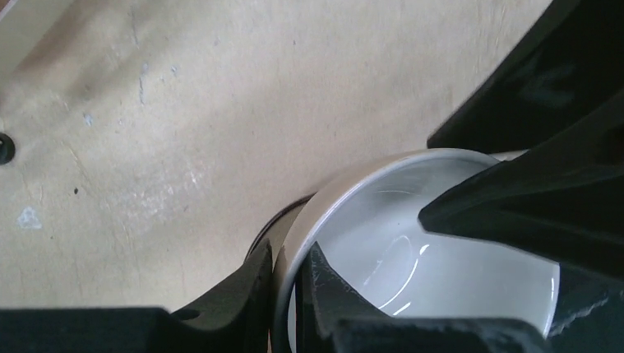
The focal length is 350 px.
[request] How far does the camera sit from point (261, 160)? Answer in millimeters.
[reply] 260 millimeters
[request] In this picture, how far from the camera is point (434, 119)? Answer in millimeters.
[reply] 267 millimeters
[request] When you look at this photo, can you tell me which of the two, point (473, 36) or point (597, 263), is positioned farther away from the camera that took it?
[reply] Point (473, 36)
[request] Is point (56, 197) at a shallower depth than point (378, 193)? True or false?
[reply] False
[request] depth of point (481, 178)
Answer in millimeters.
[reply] 107 millimeters
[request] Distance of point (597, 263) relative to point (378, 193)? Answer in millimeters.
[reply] 76 millimeters
